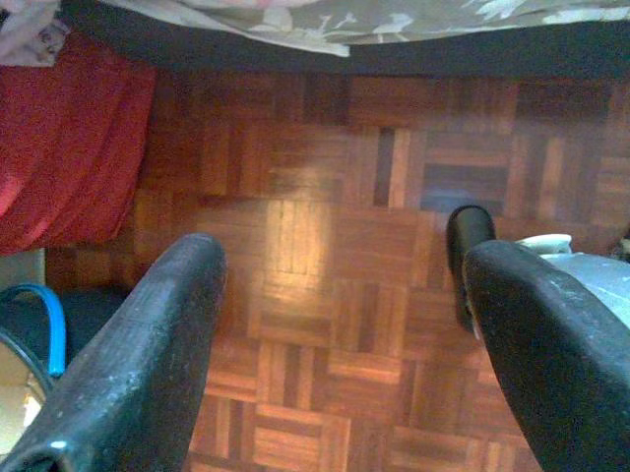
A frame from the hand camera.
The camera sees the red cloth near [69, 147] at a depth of 557 mm.
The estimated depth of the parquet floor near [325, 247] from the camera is 689 mm.
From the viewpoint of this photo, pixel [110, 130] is 627 mm away.
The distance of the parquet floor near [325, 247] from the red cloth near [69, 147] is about 409 mm.
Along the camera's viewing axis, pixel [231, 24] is 400 mm out.
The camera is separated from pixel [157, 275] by 74 mm.
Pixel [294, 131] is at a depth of 675 mm.
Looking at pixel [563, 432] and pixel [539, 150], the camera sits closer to pixel [563, 432].
